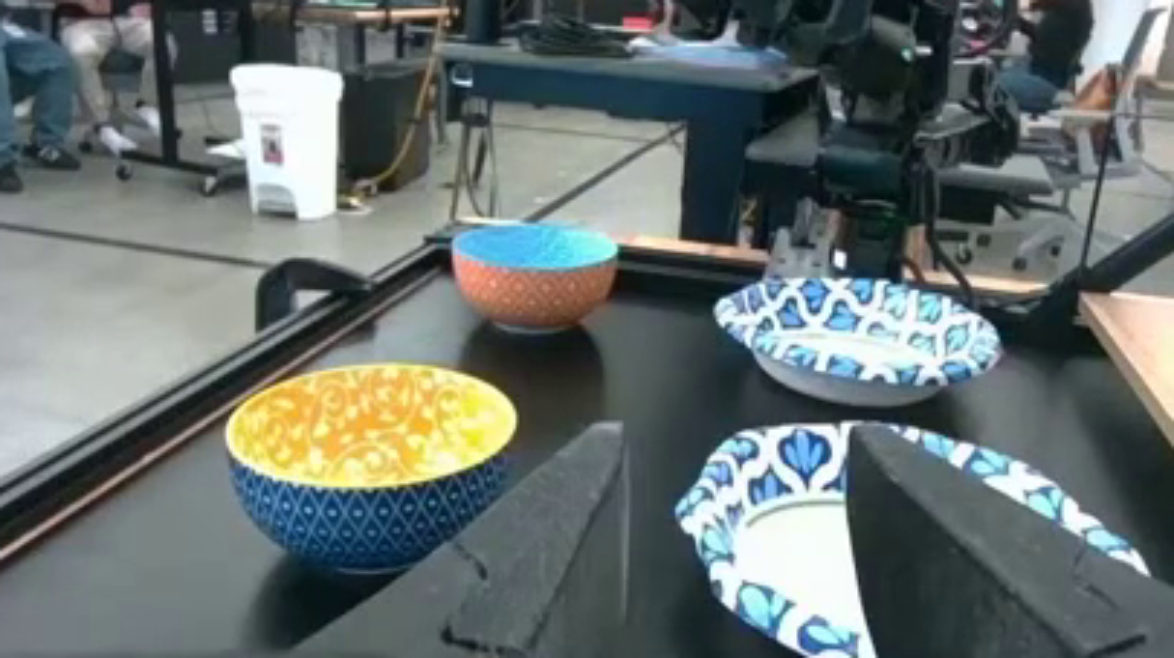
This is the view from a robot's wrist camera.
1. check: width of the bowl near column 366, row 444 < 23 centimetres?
Yep.
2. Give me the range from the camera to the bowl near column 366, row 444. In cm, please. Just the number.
45.1
